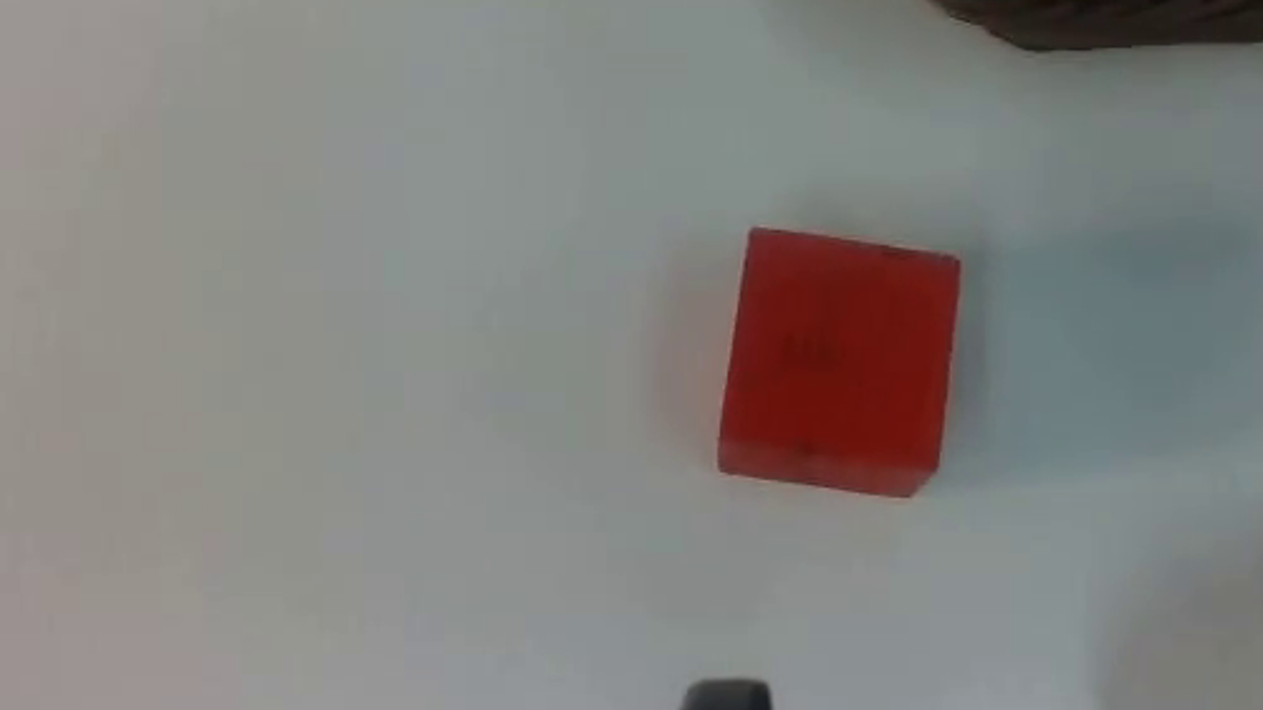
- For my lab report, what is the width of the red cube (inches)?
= 1.9
